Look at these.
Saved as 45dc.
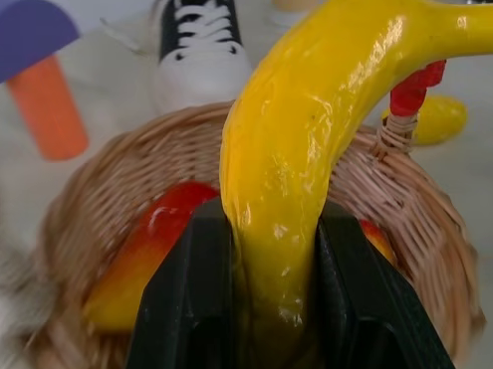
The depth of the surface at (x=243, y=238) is 0.074m.
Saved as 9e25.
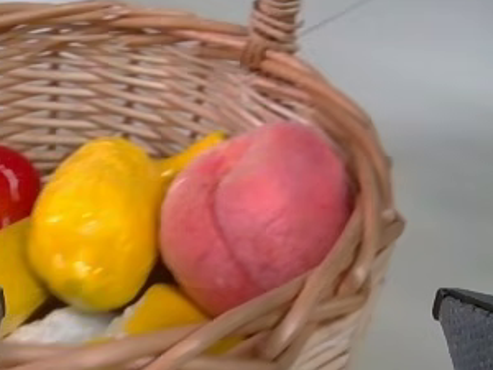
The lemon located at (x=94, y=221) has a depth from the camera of 0.200m.
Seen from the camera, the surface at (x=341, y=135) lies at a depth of 0.218m.
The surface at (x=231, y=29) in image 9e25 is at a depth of 0.255m.
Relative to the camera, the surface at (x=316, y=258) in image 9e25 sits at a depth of 0.183m.
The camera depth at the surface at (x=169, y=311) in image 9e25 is 0.200m.
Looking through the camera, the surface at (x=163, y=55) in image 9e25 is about 0.268m away.
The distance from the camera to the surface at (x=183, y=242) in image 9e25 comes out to 0.198m.
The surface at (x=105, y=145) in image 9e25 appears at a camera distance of 0.222m.
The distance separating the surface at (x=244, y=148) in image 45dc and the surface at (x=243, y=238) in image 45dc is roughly 0.018m.
